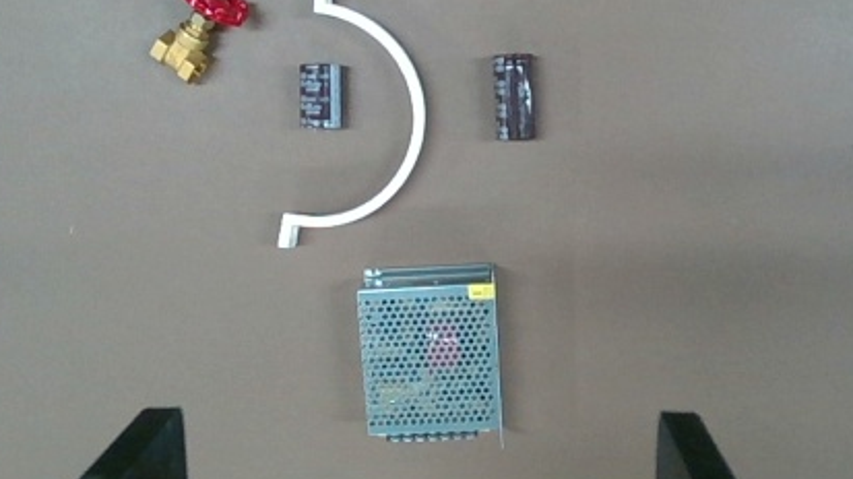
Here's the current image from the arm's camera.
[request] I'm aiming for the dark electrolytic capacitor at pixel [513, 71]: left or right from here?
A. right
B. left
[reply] A.
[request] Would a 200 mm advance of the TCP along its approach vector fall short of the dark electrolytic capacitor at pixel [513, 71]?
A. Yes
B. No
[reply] A.
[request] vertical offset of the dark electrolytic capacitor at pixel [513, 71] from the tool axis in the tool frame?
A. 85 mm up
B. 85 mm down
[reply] A.
